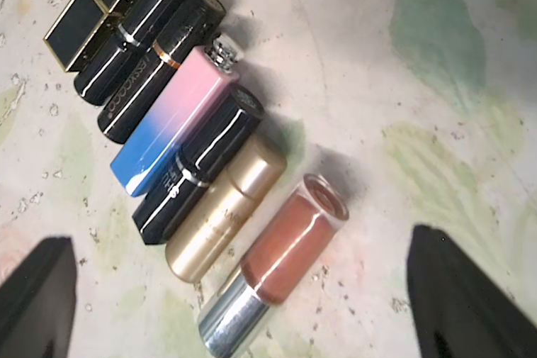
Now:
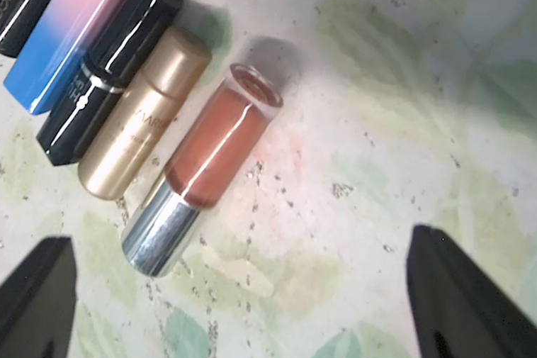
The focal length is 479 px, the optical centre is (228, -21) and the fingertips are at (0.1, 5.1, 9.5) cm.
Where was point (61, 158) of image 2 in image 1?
[151, 238]
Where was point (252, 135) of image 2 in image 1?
[320, 242]
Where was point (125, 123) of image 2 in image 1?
[208, 215]
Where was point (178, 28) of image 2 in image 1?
[259, 135]
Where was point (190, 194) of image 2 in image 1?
[262, 289]
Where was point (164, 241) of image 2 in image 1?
[236, 330]
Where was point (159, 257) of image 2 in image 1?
[230, 345]
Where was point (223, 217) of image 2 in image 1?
[289, 314]
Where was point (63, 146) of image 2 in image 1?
[154, 228]
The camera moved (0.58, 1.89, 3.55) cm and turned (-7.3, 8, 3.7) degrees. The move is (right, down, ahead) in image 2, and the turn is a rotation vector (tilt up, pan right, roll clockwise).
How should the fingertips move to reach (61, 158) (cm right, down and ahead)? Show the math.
Match in image 1: (151, 238)
Lens distortion: small
Corrected for the turn = (151, 238) rotated by (7.3, -8, -3.7) degrees = (102, 176)
Parallax in x = 102 - 61 = 41 px
Pixels from centre = 102 - 228 = -126 px
Depth = (focal length * move right - pixels from centre * move ahead) / parallax = (479 * 0.58 - (-126) * 3.55) / 41 = (277.82 - (-447.3)) / 41 = 725.12 / 41 = 17.7 cm
Right of the camera ≈ -6.2 cm
Down from the camera ≈ 6.2 cm
From the fingertips = (right, down, depth) - fingertips = (-6.2, 6.2, 17.7) - (0.1, 5.1, 9.5) = (-6.3, 1.1, 8.2) cm
If I closed now, would that point be between the fingertips? no
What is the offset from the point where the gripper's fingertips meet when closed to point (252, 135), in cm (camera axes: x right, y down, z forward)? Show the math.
Match in image 1: (320, 242)
Lens distortion: small, but non-square pixels can throw off triangulation
Depth ≈ 15.9 cm
Right of the camera ≈ 0.8 cm
Down from the camera ≈ 4.8 cm
From the fingertips = (right, down, depth) - fingertips = (0.8, 4.8, 15.9) - (0.1, 5.1, 9.5) = (0.7, -0.3, 6.4) cm
If I closed now, would that point be between the fingertips? no
